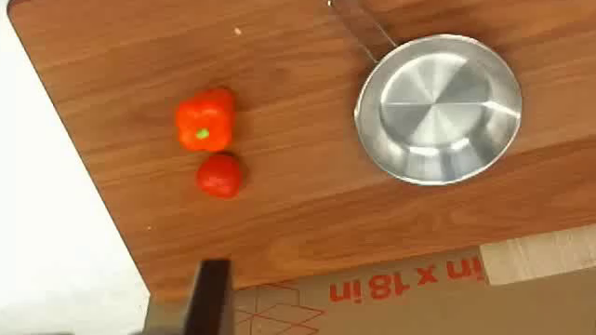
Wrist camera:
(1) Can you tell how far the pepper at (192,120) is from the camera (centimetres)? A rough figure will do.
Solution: 55
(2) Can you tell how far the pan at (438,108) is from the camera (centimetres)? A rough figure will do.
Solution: 59
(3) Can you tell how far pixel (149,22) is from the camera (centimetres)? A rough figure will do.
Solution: 58
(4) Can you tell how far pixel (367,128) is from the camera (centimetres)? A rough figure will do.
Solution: 59
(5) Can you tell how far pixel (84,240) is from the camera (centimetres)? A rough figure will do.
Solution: 162
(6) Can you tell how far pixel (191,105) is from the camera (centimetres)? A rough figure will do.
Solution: 56
